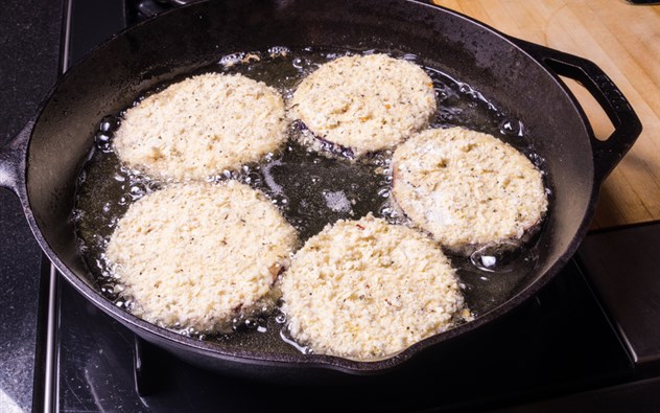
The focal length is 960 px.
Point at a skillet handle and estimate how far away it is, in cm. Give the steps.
Pixel: (602, 96)
Edges: (514, 38), (627, 152)
Apparent size = sqrt((627 - 514)^2 + (152 - 38)^2) = 161 px
True size: about 8.7 cm
Distance from the camera = focal length * true size / apparent size = 960 * 8.7 / 161 = 51.9 cm
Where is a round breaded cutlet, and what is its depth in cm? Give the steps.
Pixel: (199, 254)
Edges: (114, 271), (296, 233)
Apparent size = sqrt((296 - 114)^2 + (271 - 233)^2) = 186 px
True size: about 9.9 cm
Distance from the camera = focal length * true size / apparent size = 960 * 9.9 / 186 = 51.1 cm
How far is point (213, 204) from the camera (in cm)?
53.3
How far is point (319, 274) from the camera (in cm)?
49.8
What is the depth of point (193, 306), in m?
0.485
